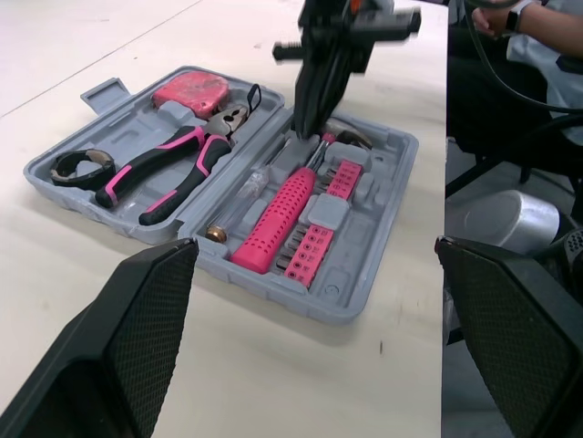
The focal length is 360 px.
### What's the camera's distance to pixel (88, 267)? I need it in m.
0.215 m

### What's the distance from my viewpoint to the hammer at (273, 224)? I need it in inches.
9.0 in

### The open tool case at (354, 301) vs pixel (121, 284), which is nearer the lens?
pixel (121, 284)

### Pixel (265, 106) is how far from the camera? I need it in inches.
13.5 in

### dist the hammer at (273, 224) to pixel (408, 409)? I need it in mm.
126 mm

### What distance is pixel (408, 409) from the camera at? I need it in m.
0.175 m

